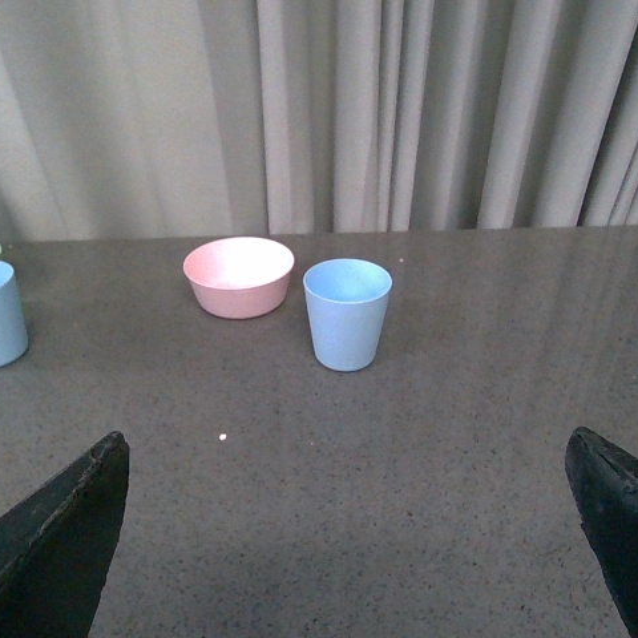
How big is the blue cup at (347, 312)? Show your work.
Real size ≈ 10.5 cm
Edges: (347, 259), (347, 371)
Apparent size = 371 − 259 = 112 px
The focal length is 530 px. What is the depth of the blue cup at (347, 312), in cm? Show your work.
Distance = focal length × real size ÷ apparent size = 530 × 10.5 ÷ 112 = 49.7 cm
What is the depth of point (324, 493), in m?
0.375
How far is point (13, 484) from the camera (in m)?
0.384
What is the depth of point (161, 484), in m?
0.383
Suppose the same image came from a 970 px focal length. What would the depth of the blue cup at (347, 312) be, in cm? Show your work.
Distance = focal length × real size ÷ apparent size = 970 × 10.5 ÷ 112 = 90.9 cm
